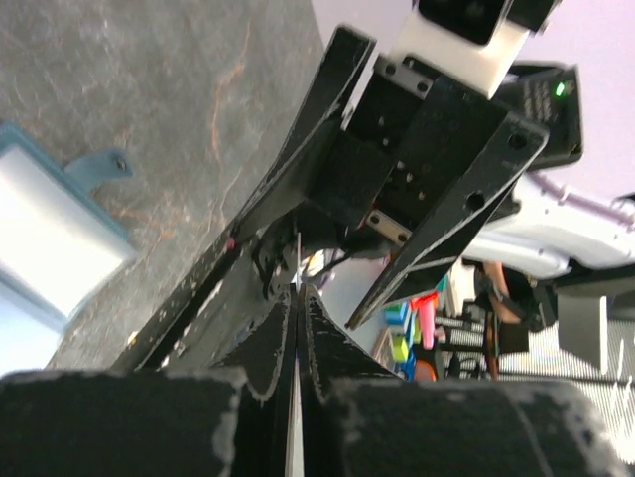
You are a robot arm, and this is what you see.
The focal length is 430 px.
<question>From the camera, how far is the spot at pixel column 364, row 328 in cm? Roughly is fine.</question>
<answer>That's 75 centimetres.</answer>
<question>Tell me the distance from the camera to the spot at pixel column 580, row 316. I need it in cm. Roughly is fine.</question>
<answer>Roughly 99 centimetres.</answer>
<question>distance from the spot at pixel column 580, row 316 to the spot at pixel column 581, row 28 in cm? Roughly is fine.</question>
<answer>Around 66 centimetres, point to point.</answer>
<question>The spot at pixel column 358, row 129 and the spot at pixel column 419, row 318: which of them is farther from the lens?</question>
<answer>The more distant is the spot at pixel column 419, row 318.</answer>
